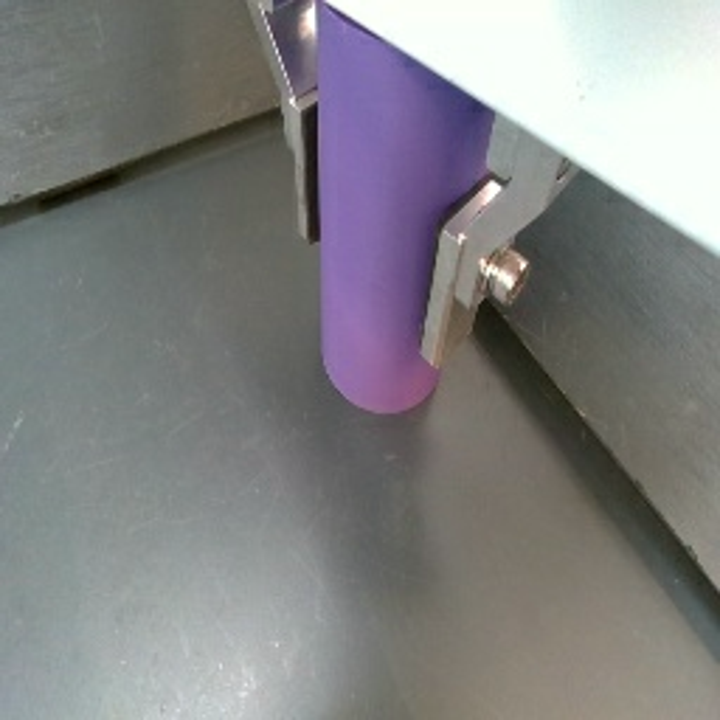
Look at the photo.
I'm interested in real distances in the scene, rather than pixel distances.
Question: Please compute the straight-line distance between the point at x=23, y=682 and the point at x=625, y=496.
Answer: Straight line: 194 mm.

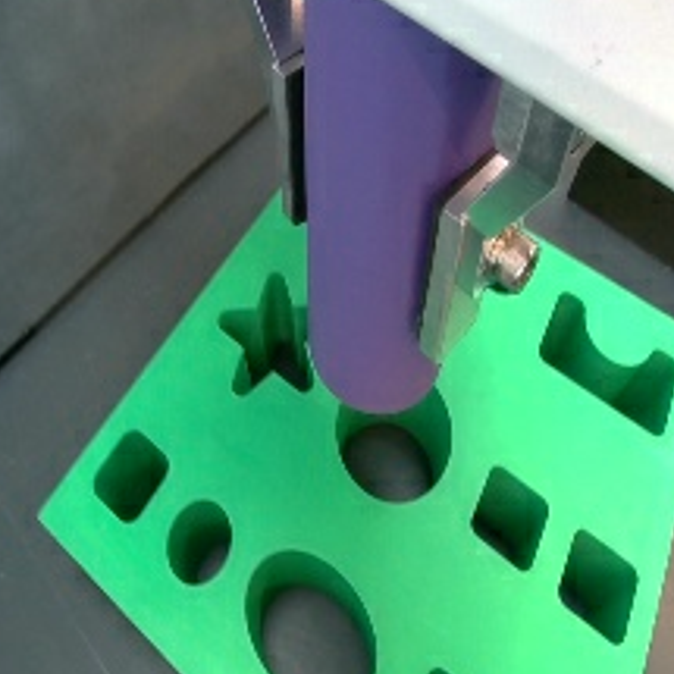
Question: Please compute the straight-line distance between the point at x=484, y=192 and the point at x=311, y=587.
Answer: Straight line: 173 mm.

